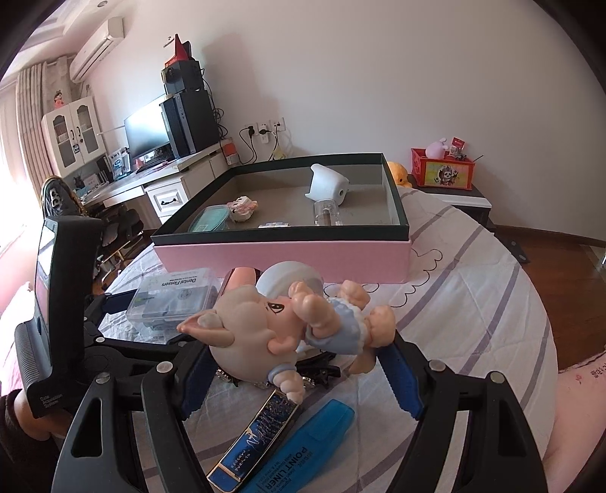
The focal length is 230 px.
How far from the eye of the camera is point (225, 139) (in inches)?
50.84

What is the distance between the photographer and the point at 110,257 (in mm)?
1434

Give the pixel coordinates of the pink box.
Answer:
[284,258]

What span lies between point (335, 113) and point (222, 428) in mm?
1397

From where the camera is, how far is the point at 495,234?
4.069 feet

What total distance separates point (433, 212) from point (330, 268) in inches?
7.44

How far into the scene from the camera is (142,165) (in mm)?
1530

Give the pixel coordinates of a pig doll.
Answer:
(273,322)

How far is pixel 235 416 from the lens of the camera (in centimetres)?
13.0

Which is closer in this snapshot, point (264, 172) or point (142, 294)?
point (142, 294)

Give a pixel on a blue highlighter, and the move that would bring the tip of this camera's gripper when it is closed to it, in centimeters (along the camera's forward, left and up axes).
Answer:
[303, 448], offset (-3.0, -0.2, -6.8)

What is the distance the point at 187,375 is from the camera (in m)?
0.067

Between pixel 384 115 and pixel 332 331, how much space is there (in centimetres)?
136.4

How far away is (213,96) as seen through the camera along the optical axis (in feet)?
3.802

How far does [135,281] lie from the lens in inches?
10.58

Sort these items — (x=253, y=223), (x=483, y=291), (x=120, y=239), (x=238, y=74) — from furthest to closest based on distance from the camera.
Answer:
(x=120, y=239) → (x=238, y=74) → (x=253, y=223) → (x=483, y=291)

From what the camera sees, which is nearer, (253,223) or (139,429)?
(139,429)

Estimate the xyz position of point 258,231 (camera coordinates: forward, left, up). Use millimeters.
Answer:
(203, 35, 25)

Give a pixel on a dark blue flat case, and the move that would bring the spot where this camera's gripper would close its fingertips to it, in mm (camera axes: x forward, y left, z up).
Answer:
(254, 440), offset (-24, 27, -70)

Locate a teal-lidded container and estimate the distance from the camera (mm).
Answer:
(210, 220), 288 mm

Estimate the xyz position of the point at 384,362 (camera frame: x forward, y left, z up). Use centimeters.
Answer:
(8.8, -3.7, -4.4)

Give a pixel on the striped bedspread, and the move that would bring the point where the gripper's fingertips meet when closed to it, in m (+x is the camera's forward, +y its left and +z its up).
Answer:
[474,303], offset (0.030, -0.152, -0.002)

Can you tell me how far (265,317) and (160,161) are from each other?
164.7 cm
